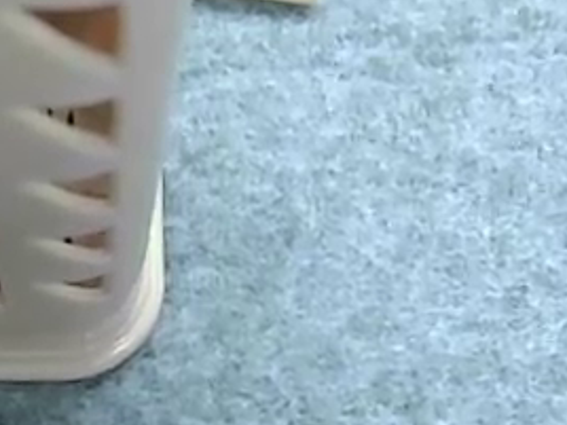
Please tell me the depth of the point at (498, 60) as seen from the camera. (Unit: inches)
8.9 inches.
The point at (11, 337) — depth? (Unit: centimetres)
The point at (11, 337) sits about 16.2 centimetres away.
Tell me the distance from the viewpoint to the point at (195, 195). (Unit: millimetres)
Maybe 194 millimetres.
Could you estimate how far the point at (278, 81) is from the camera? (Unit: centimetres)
Close to 21.1 centimetres.
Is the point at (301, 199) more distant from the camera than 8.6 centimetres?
Yes.
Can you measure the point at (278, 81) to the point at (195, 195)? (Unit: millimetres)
Close to 34 millimetres.
